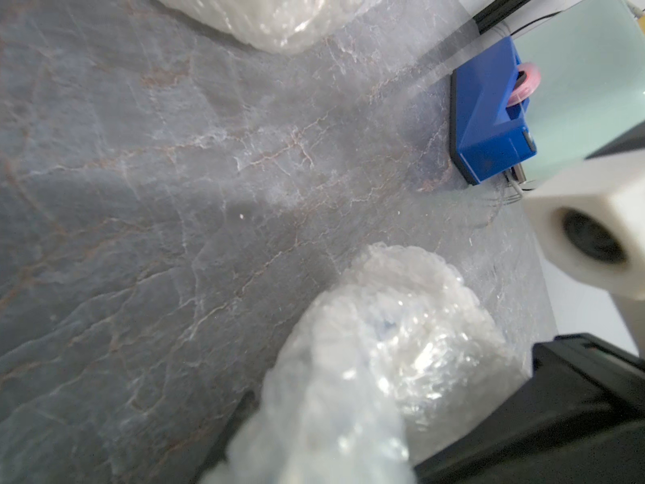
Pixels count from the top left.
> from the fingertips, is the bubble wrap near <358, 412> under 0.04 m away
Yes
